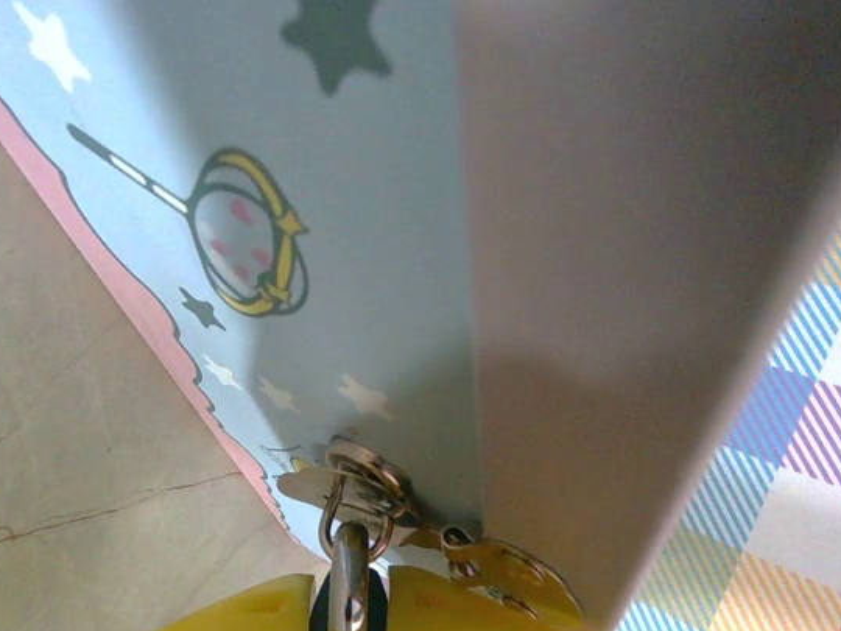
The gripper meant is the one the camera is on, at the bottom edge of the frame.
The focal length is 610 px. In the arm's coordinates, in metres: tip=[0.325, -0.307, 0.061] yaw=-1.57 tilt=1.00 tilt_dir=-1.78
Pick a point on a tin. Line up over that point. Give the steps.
Tin: pixel (368, 232)
Spot straight below the gripper: (161, 499)
Offset right in the image: about -0.004 m
Offset up in the image: about 0.063 m
Image right, in the arm's axes = (cos(yaw), sin(yaw)) = (cos(-1.57), sin(-1.57)) = (0.001, -1.000)
Image up, in the arm's axes = (-sin(yaw), cos(yaw)) = (1.000, 0.001)
Move = offset right * image right + offset up * image up = -0.004 * (0.001, -1.000) + 0.063 * (1.000, 0.001) = (0.063, 0.004) m
Goal = tip + move = (0.325, -0.307) + (0.063, 0.004) = (0.388, -0.303) m
Length of the move = sqrt(0.063^2 + 0.004^2) = 0.063 m
Already lined up (within 0.02 m)? 0.063 >= 0.02, so no
